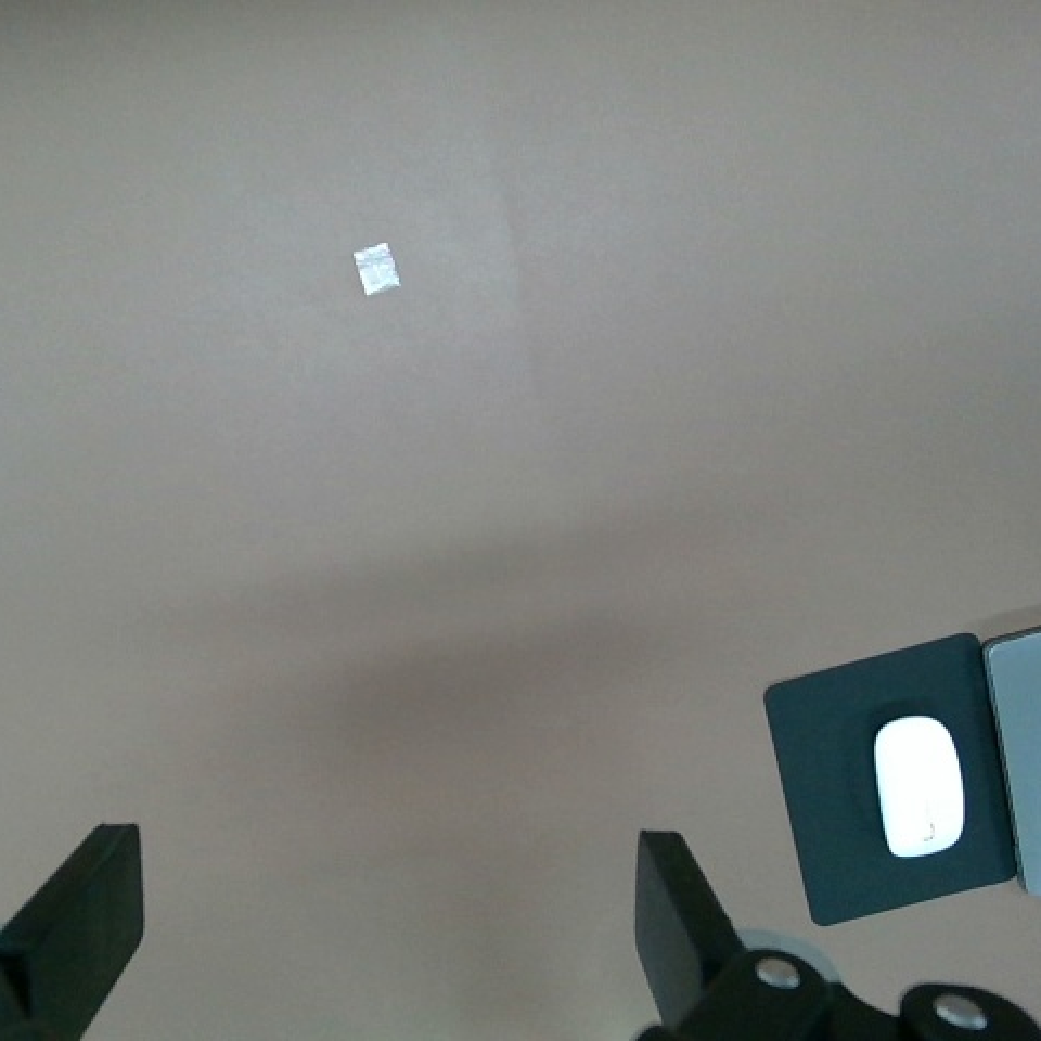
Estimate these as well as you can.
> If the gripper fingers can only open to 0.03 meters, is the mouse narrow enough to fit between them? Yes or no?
No
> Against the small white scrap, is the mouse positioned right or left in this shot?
Right
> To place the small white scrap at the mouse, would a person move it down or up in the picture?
Down
